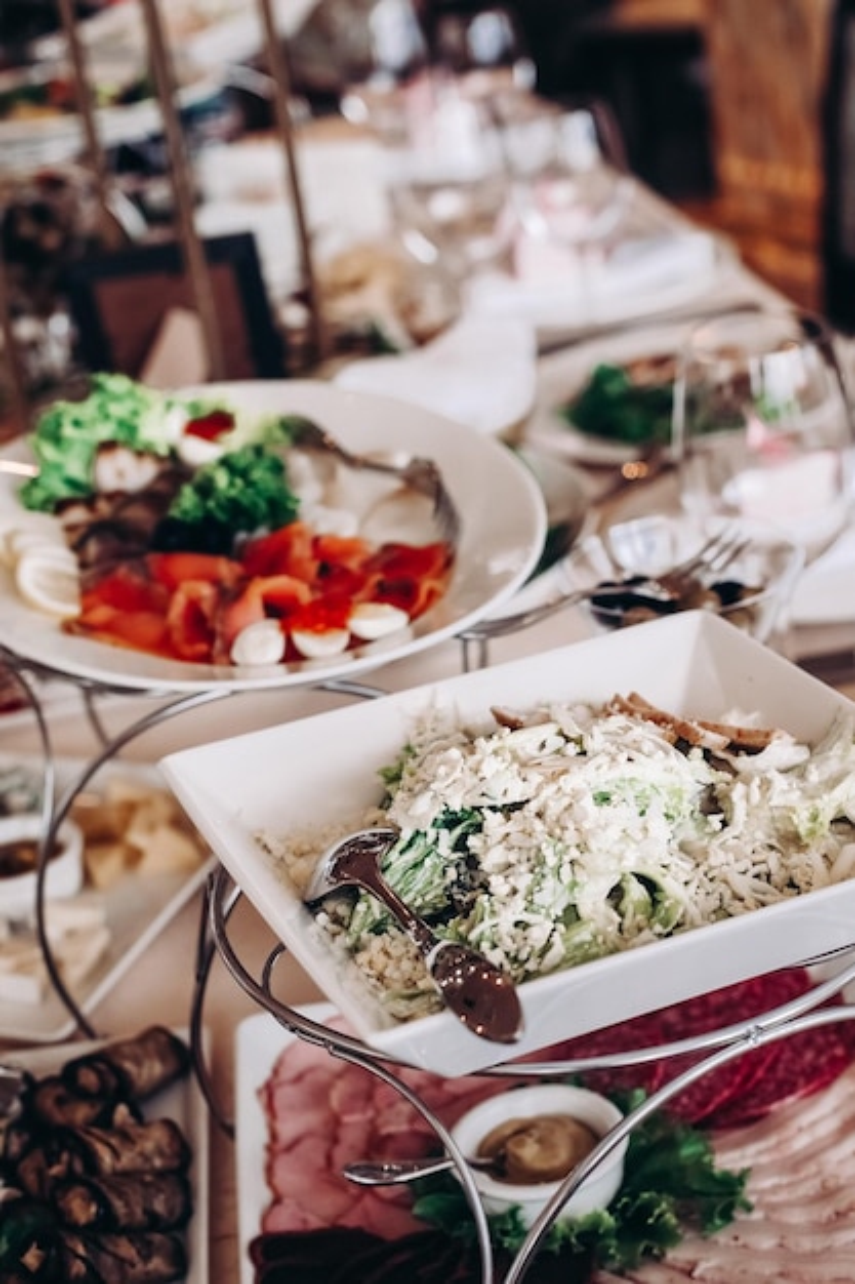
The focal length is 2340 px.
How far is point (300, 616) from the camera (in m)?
1.186
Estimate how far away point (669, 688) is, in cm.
112.8
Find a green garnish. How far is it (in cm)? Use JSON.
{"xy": [634, 1211], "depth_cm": 111.3}
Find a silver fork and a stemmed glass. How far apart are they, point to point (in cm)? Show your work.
Silver fork: pixel (638, 585), depth: about 125.9 cm
Stemmed glass: pixel (571, 187), depth: about 226.5 cm
Difference in the image plane: about 41.0 cm
Depth difference = 226.5 - 125.9 = 100.6 cm
Total distance = sqrt(difference in the image plane^2 + depth difference^2) = sqrt(41.0^2 + 100.6^2) = 108.6 cm
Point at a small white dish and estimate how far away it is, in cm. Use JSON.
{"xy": [530, 1110], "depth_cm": 116.3}
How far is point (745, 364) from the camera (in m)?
1.618
